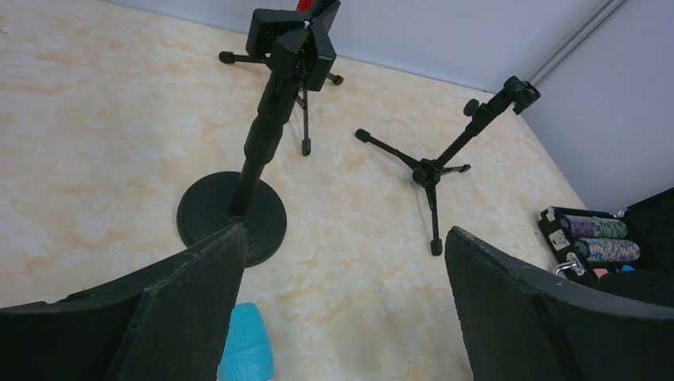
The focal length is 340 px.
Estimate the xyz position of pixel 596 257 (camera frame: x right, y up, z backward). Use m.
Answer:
(0.410, -0.108, -0.548)

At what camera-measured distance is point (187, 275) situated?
9.5 centimetres

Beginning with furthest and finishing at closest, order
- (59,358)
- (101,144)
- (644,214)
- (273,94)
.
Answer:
(644,214), (101,144), (273,94), (59,358)

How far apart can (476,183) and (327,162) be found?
0.920 feet

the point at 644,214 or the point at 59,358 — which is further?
the point at 644,214

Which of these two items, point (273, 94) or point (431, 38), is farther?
point (431, 38)

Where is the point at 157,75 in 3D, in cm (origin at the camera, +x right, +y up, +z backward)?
(-23.3, 14.5, -43.0)

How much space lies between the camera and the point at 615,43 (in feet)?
2.42

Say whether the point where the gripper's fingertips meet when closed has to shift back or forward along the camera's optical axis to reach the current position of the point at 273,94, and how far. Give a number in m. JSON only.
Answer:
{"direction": "forward", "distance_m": 0.080}

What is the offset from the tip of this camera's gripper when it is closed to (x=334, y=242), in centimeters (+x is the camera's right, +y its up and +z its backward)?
(-1.0, -4.1, -25.0)

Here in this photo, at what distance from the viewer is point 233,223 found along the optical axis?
1.101 ft

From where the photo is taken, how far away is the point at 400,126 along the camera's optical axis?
59.2 centimetres

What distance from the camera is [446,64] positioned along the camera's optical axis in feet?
2.56

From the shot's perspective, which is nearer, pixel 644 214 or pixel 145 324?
pixel 145 324

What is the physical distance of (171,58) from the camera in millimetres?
458

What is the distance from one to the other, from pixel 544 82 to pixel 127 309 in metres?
1.02

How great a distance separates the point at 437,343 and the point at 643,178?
62.6 cm

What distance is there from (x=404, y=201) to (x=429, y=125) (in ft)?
0.71

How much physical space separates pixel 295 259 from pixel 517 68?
2.591ft

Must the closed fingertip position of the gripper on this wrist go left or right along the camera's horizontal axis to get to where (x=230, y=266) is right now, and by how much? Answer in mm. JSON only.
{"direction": "left", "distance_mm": 42}

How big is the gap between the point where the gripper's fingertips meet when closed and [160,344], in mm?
82

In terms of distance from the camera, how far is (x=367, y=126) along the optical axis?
0.55 metres

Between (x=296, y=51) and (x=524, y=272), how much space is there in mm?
157

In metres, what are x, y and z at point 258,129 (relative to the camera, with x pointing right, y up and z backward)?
(-0.062, 0.045, -0.253)

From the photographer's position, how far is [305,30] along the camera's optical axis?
201 millimetres

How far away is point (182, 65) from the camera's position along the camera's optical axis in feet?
1.50

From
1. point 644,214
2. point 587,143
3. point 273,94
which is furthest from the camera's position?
point 587,143
